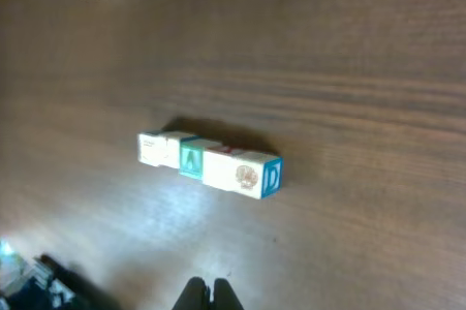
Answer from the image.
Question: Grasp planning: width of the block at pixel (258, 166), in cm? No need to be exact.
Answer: 4

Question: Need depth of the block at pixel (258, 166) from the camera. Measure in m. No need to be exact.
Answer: 0.26

